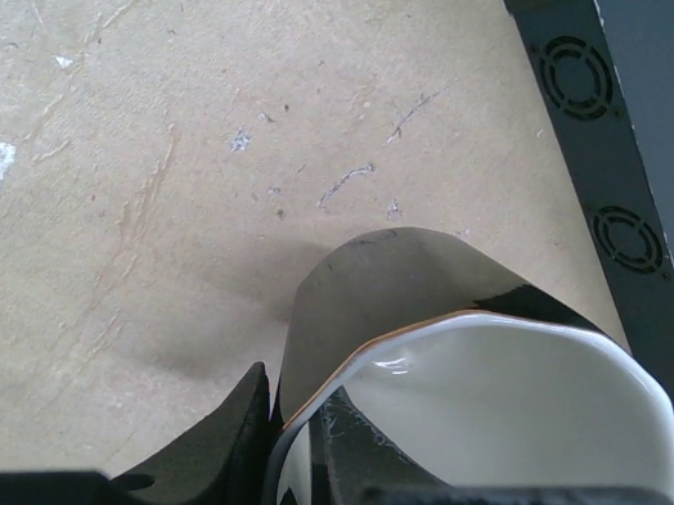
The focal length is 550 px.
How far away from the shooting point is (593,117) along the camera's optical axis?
0.23 metres

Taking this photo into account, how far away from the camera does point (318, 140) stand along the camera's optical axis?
0.22 metres

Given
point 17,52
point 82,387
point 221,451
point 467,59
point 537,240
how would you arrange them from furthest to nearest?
point 537,240 > point 467,59 > point 82,387 > point 17,52 > point 221,451

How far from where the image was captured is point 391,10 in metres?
0.22

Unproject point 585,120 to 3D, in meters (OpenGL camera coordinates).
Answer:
(0.106, 0.056, -0.239)

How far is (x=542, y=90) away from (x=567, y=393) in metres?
0.17

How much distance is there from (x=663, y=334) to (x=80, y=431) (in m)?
0.27

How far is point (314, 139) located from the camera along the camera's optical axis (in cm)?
21.9

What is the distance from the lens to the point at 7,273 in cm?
18.7

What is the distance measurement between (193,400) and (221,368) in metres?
0.02

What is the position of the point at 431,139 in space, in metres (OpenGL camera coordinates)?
(0.040, 0.048, -0.238)

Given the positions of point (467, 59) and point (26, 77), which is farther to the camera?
point (467, 59)

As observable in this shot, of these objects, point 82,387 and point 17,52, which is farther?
point 82,387

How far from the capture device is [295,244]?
224 millimetres

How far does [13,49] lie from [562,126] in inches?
8.65

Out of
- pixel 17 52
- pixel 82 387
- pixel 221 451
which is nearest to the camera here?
pixel 221 451

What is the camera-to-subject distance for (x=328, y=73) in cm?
21.7

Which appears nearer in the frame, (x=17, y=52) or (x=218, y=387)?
(x=17, y=52)

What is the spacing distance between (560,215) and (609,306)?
0.06 m

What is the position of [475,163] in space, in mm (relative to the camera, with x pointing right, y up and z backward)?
(61, 39, -248)

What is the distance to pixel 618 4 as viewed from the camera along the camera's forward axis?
208 millimetres

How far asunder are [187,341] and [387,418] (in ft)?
0.28

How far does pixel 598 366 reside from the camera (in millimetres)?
109
